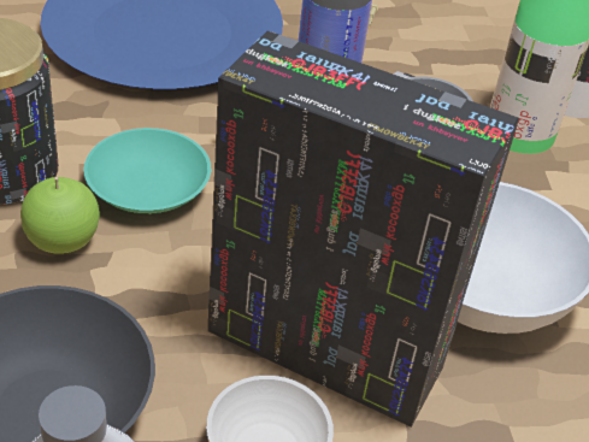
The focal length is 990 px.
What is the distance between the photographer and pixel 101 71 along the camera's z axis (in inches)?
35.97

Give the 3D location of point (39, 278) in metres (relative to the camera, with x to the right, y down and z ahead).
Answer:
(-0.193, 0.044, 0.740)

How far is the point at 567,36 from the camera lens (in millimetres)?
819

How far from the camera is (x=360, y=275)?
607mm

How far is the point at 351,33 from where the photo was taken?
86.3cm

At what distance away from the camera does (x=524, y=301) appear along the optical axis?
2.500 feet

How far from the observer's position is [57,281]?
2.426ft

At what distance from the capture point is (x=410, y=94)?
22.31 inches

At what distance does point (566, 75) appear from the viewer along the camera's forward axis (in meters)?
0.85

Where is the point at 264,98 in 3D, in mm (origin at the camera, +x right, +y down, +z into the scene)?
(-17, -69, 558)

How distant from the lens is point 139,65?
94.5cm
